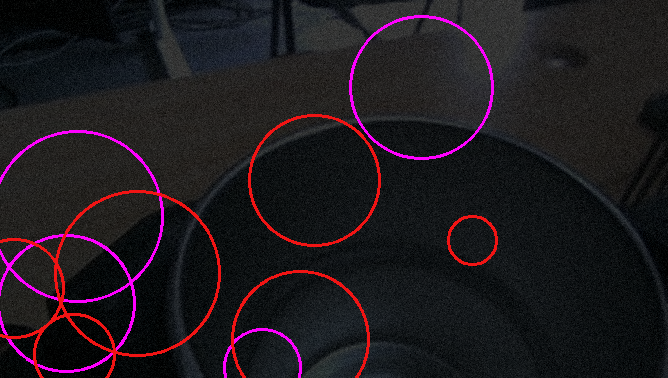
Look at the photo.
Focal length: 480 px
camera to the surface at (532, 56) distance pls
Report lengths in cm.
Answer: 41.2 cm
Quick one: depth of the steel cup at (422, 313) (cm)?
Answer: 11.0 cm
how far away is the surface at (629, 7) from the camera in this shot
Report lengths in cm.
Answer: 50.5 cm
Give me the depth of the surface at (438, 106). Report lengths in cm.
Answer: 34.8 cm
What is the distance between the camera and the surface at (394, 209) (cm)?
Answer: 9.9 cm
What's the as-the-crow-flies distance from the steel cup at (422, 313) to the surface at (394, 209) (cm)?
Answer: 2.9 cm
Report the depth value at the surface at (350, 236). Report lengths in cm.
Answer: 10.1 cm
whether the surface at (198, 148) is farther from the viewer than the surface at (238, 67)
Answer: no
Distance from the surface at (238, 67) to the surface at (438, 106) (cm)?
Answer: 15.8 cm
